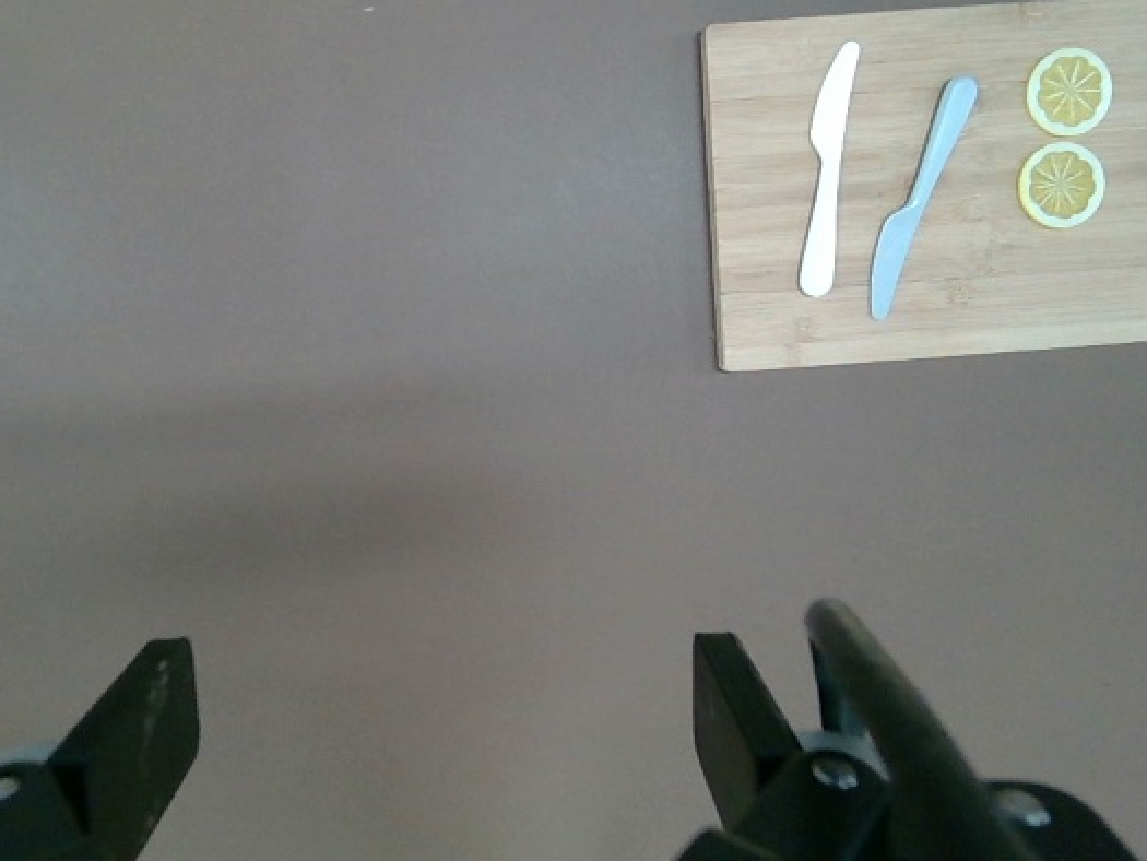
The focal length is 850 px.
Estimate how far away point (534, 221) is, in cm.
59.5
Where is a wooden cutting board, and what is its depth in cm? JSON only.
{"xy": [754, 304], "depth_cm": 59.0}
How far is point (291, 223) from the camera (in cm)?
59.5
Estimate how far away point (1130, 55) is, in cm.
57.6
